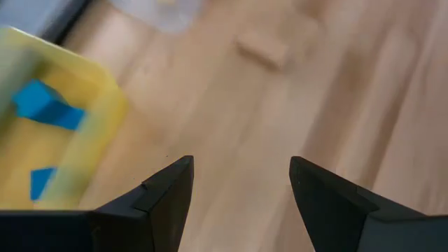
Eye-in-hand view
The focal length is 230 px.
The longest measurement of the wood block @ x=263, y=46 is around 6.7 centimeters.
The z-distance from the camera to the yellow bin @ x=39, y=145 is 25.5 centimeters.
In the real scene, the wood block @ x=263, y=46 and the yellow bin @ x=39, y=145 are separated by 28.7 centimeters, point to point.
Seen from the camera, the wood block @ x=263, y=46 lies at a depth of 28.1 centimeters.
